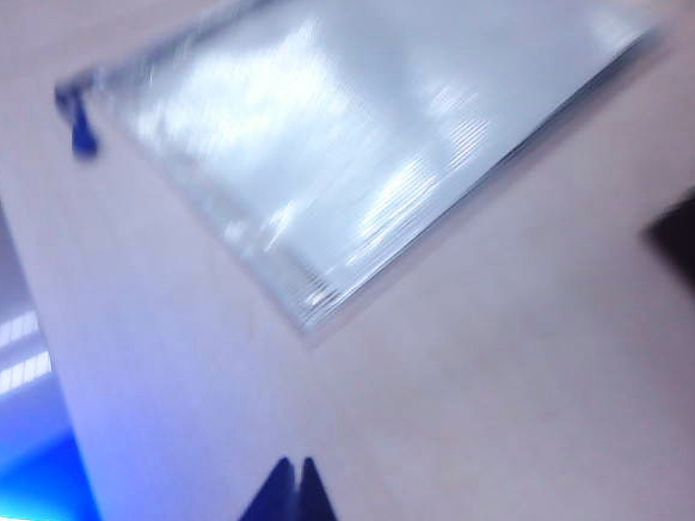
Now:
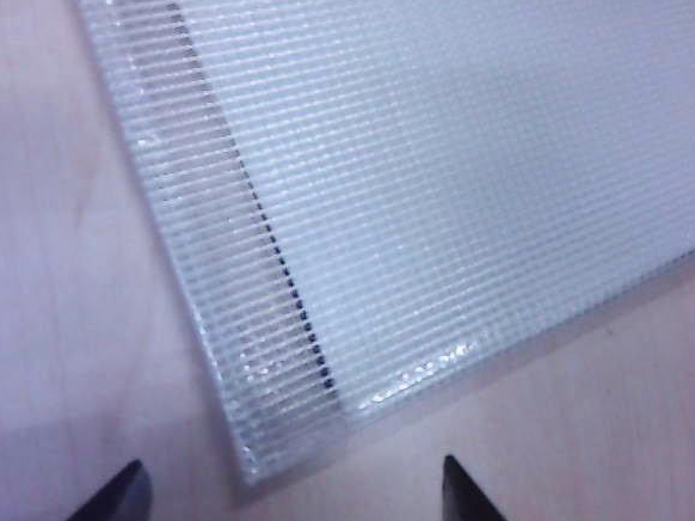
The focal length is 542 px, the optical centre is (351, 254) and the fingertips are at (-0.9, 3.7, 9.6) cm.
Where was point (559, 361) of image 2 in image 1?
[441, 249]
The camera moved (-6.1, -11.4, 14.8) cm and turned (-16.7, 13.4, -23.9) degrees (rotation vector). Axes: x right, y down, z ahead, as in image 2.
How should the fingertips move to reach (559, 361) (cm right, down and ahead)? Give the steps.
In image 1: (441, 249)
Lens distortion: small
Without the rotation = (441, 249) rotated by (16.7, -13.4, 23.9) degrees = (345, 103)
Shift in y = 103 - 361 = -258 px
Pixels from centre = 103 - 254 = -151 px
Depth = (focal length * move down - pixels from centre * move ahead) / shift = (542 * (-11.4) - (-151) * 14.8) / (-258) = (-6178.8 - (-2234.8)) / (-258) = -3944 / (-258) = 15.3 cm
Right of the camera = (x - centre x) * depth / focal length = (559 - 351) * 15.3 / 542 = 5.9 cm
Down from the camera = (y - centre y) * depth / focal length = (361 - 254) * 15.3 / 542 = 3.0 cm
Offset = (right, down, depth) - fingertips = (5.9, 3.0, 15.3) - (-0.9, 3.7, 9.6) = (6.8, -0.7, 5.7) cm
Is that point where the fingertips would close? no
